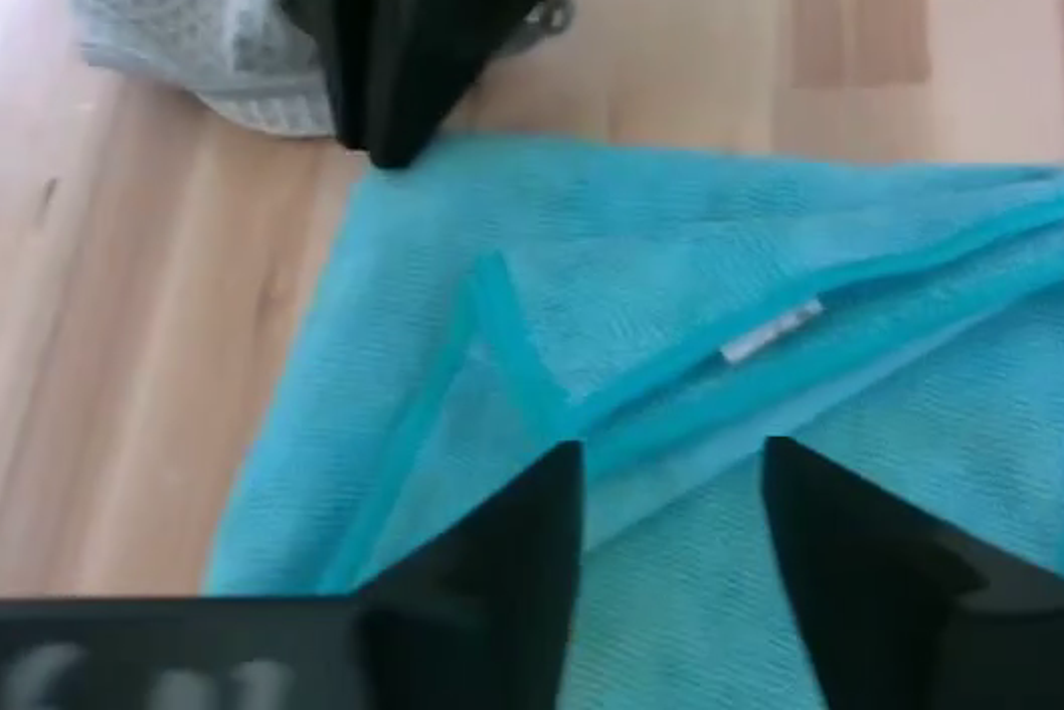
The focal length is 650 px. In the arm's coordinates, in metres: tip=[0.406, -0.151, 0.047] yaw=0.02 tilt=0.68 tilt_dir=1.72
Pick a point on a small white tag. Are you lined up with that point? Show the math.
Small white tag: pixel (769, 332)
Spot straight below the gripper: (672, 490)
Offset right in the picture ~ 0.022 m
Offset up in the picture ~ 0.033 m
Picture right, in the arm's axes = (cos(yaw), sin(yaw)) = (cos(0.02), sin(0.02)) = (1.000, 0.020)
Picture up, in the arm's axes = (-sin(yaw), cos(yaw)) = (-0.020, 1.000)
Move = offset right * picture right + offset up * picture up = 0.022 * (1.000, 0.020) + 0.033 * (-0.020, 1.000) = (0.021, 0.033) m
Goal = tip + move = (0.406, -0.151) + (0.021, 0.033) = (0.427, -0.118) m
Distance to move = sqrt(0.021**2 + 0.033**2) = 0.039 m
Lined up (within 0.02 m)? 0.039 >= 0.02, so no
